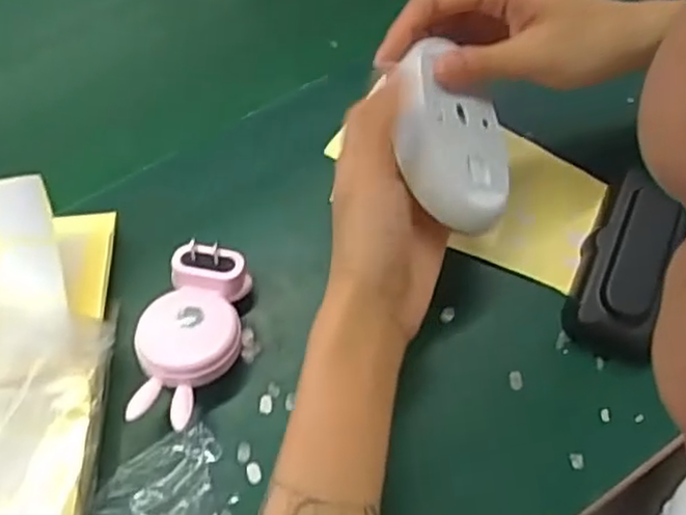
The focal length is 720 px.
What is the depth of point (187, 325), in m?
0.359
